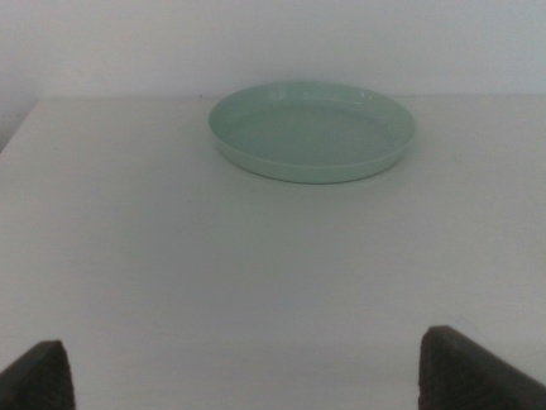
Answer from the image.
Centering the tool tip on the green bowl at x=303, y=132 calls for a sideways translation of 6.5 centimetres right.
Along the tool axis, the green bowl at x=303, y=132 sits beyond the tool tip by 44.1 centimetres.
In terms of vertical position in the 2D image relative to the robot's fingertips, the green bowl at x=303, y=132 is further up.
